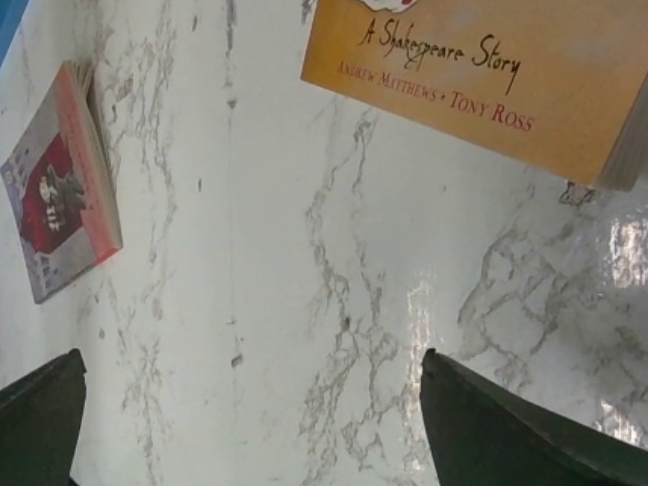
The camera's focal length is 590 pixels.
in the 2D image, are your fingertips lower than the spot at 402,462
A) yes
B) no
B
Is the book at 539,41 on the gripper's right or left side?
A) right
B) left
A
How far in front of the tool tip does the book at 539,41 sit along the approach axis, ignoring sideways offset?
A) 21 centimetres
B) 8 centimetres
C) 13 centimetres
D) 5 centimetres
D
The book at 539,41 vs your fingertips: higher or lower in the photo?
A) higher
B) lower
A
